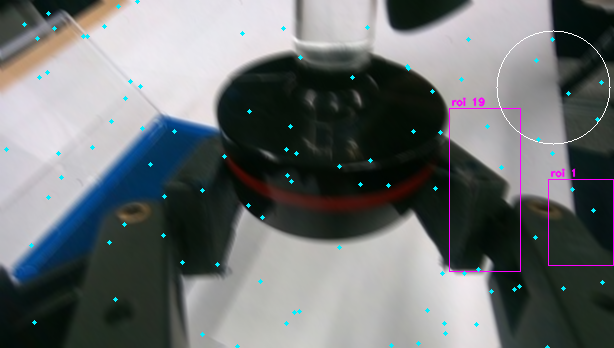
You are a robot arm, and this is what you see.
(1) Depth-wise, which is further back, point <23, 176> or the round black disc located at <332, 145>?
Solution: point <23, 176>
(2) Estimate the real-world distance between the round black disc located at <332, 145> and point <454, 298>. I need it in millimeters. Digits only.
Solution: 127
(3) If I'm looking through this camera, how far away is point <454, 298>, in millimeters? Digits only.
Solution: 155
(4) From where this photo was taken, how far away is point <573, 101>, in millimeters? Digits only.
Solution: 1040
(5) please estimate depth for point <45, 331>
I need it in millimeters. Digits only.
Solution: 59
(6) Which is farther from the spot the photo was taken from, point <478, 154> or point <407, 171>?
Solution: point <478, 154>
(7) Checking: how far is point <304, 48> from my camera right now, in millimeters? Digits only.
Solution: 74
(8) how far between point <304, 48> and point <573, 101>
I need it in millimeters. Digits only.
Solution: 1332
